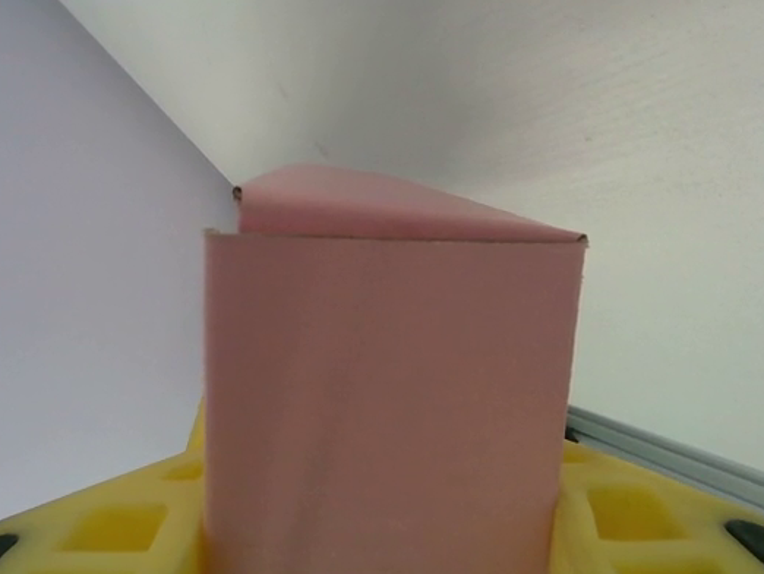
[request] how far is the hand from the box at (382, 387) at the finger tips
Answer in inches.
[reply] 1.4
